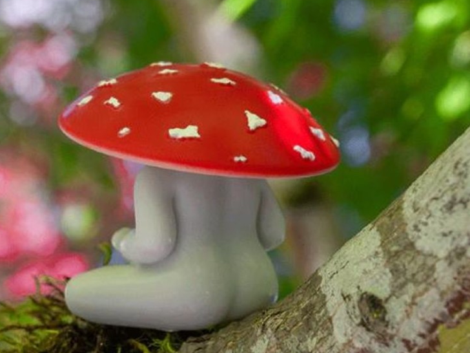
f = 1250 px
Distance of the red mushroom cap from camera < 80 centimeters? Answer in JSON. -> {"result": true}
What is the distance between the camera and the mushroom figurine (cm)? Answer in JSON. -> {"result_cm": 42.7}
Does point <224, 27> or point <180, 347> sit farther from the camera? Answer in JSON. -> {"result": "point <224, 27>"}
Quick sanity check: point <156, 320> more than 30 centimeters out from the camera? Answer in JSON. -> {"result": true}
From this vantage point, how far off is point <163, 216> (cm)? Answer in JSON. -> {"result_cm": 42.4}
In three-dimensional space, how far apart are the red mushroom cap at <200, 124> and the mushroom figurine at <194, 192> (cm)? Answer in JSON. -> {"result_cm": 3.2}
